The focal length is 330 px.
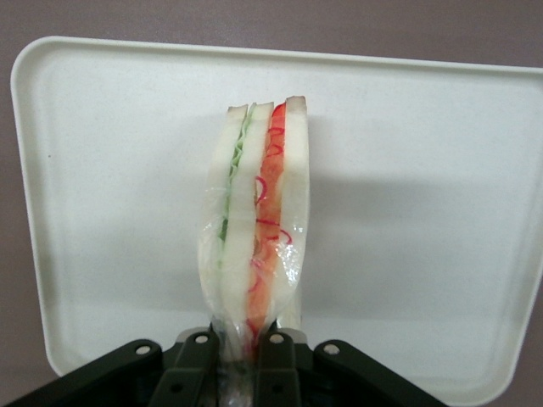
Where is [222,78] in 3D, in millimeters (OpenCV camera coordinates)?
(-35, -88, 223)

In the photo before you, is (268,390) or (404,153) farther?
(404,153)

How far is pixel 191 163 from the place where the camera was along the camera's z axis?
0.777 ft

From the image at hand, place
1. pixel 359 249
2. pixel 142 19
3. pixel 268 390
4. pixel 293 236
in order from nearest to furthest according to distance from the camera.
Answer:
pixel 268 390 → pixel 293 236 → pixel 142 19 → pixel 359 249

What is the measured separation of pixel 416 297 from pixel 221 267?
0.638 feet

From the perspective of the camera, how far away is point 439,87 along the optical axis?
0.737 feet

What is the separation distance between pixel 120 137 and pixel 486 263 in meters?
0.292

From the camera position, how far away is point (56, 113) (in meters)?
0.228

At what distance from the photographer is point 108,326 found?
0.270 meters

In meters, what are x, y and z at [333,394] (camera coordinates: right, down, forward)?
(0.019, 0.060, 0.106)

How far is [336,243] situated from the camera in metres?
0.252

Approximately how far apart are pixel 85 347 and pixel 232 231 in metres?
0.224

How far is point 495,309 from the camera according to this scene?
26.7cm

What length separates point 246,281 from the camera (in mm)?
129

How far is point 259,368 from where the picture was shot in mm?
95

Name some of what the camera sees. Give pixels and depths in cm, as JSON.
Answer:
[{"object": "tray", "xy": [424, 169], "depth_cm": 23.8}, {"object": "sandwich", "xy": [257, 228], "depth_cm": 13.9}]

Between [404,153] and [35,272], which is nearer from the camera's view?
[404,153]

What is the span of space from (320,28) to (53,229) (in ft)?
0.792
